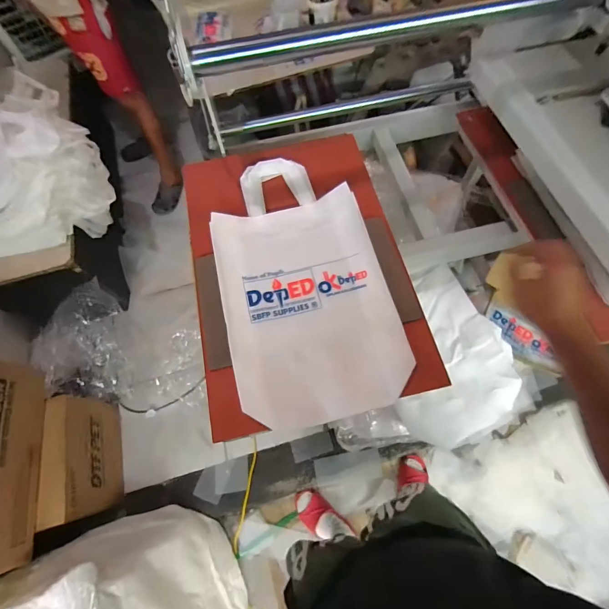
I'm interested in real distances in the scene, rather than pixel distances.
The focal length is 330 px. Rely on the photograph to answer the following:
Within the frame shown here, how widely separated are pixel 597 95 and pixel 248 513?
5.037 ft

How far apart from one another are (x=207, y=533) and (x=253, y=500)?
7.31 inches

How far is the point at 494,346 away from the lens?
792 millimetres

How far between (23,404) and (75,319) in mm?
370

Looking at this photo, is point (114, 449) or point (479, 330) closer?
point (479, 330)

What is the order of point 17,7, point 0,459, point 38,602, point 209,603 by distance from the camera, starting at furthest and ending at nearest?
1. point 17,7
2. point 209,603
3. point 0,459
4. point 38,602

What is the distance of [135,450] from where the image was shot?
4.291 feet

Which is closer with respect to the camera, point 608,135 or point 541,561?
point 608,135

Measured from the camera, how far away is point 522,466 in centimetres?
133.5

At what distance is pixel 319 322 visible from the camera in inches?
22.95

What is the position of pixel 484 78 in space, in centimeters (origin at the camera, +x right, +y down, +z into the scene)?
(37.5, -47.0, 68.1)

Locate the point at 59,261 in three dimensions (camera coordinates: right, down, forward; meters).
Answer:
(-0.872, -0.151, 1.167)

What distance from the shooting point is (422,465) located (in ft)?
4.253

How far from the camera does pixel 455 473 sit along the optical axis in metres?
1.316

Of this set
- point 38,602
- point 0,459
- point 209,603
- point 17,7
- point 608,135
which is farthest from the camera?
point 17,7

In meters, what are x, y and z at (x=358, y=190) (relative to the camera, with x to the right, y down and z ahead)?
(0.118, -0.248, 0.714)

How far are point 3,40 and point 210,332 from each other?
7.701ft

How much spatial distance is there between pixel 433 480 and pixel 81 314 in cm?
153.3

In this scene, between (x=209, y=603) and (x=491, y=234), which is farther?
(x=209, y=603)

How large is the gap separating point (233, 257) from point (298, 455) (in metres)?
0.945

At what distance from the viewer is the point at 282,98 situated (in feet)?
6.106

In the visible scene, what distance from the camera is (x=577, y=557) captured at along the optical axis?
46.89 inches

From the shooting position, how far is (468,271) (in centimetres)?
144.0
